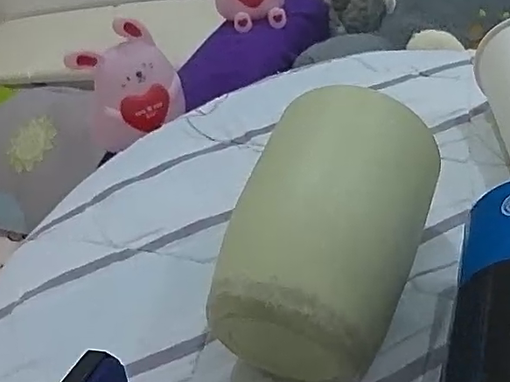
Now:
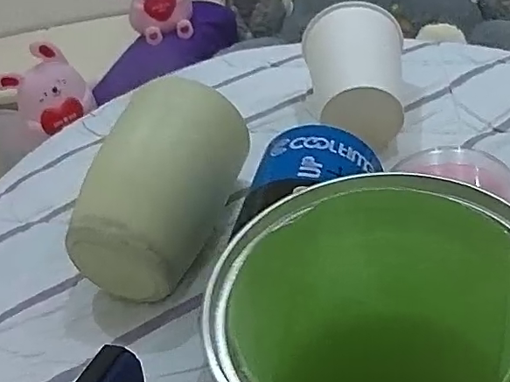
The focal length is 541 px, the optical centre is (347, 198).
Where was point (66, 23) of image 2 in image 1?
[139, 0]
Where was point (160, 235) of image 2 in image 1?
[353, 312]
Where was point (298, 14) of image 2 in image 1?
[401, 13]
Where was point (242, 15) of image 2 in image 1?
[336, 8]
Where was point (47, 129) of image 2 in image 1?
[129, 120]
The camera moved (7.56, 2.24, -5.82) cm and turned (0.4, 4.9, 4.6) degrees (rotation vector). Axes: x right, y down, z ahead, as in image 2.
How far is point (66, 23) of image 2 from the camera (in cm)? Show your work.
Match in image 1: (139, 0)
Lens distortion: too large to triangulate
Estimated depth: about 131.5 cm
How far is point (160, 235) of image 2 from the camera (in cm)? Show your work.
Match in image 1: (353, 312)
Lens distortion: too large to triangulate
Estimated depth: about 23.1 cm
